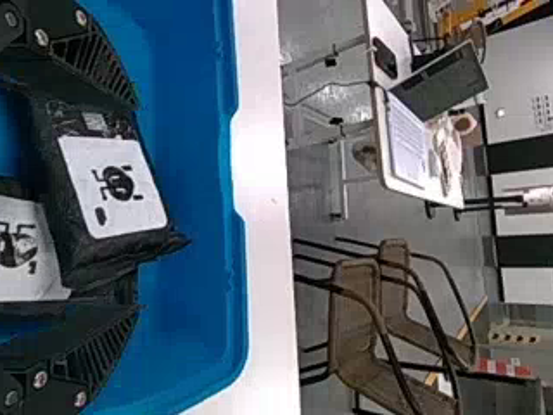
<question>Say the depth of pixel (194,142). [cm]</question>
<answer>30.0cm</answer>
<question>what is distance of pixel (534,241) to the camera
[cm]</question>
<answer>830.3cm</answer>
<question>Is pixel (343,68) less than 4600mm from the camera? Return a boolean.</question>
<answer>true</answer>
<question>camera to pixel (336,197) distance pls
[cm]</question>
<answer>233.7cm</answer>
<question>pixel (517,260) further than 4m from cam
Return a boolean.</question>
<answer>true</answer>
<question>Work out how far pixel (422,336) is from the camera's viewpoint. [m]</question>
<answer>1.609m</answer>
